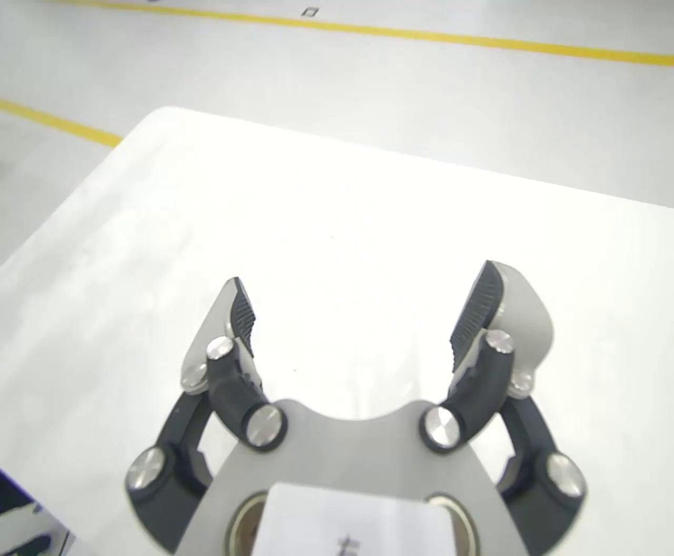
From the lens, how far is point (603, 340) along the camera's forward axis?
264 mm

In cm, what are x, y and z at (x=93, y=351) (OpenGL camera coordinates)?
(-36.6, -12.7, -32.5)

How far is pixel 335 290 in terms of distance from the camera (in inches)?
12.73

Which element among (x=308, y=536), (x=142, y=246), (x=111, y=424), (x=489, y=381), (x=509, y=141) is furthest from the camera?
(x=509, y=141)

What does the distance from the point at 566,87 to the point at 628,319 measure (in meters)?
1.596

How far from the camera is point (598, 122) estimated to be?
113.0cm

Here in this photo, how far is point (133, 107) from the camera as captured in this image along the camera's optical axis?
1713 millimetres

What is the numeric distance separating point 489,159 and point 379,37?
4.335ft

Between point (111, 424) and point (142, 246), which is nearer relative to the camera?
point (111, 424)

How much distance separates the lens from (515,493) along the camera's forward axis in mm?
61

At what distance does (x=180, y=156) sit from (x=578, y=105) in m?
1.736

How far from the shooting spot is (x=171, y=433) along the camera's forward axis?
0.069 meters

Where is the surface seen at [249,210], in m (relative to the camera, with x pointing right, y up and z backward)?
(-0.182, 0.084, -0.396)

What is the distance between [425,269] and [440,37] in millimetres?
1999

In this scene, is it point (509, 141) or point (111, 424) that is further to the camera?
point (509, 141)

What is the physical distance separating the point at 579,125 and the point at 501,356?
163.4 centimetres

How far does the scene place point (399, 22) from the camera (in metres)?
1.698

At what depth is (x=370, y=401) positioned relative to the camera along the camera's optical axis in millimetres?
267

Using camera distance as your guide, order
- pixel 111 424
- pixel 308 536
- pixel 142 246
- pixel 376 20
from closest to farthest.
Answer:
pixel 308 536, pixel 111 424, pixel 142 246, pixel 376 20

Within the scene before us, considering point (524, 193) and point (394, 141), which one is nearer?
point (524, 193)

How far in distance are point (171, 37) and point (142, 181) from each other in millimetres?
2715

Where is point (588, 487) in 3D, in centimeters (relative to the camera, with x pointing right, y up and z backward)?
(21.9, -21.5, -21.9)

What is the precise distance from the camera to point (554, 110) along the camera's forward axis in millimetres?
1189
